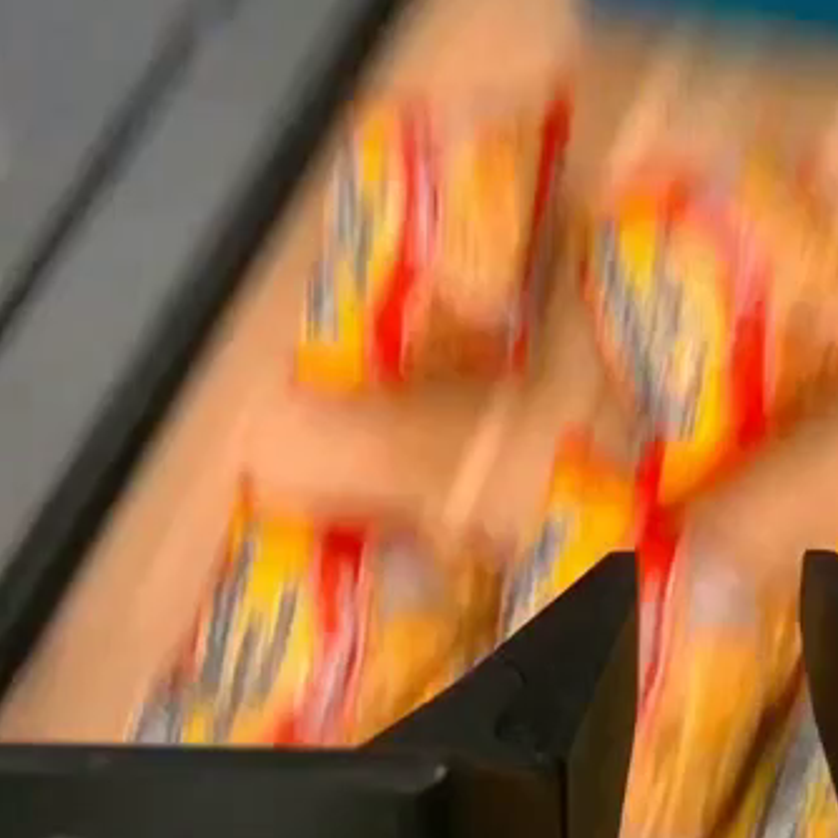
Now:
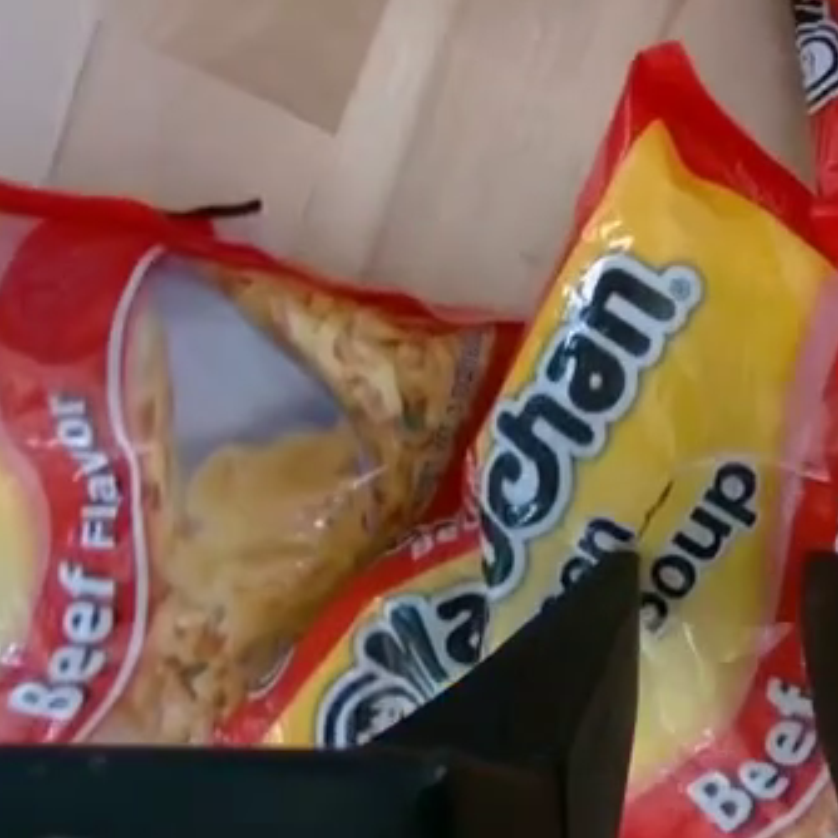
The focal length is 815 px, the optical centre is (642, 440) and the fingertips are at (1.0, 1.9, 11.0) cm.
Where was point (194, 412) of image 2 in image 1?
[391, 577]
